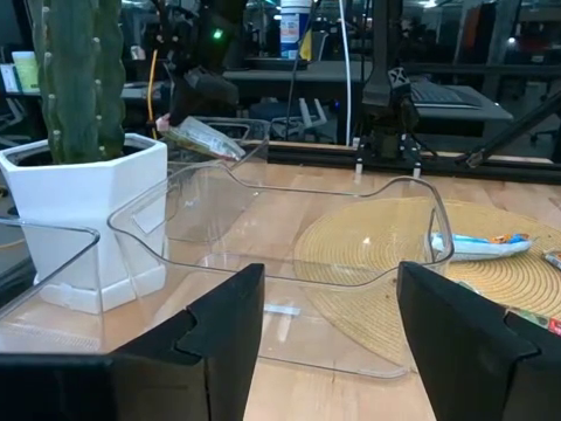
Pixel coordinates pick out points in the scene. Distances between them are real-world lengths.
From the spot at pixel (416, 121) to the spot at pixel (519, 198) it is 22.2 centimeters.
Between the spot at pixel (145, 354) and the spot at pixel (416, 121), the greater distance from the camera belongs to the spot at pixel (416, 121).
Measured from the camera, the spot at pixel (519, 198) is 62.2 centimeters away.
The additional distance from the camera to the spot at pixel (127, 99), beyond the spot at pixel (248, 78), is 105.1 centimeters.
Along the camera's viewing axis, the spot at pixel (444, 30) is 309.0 centimeters out.
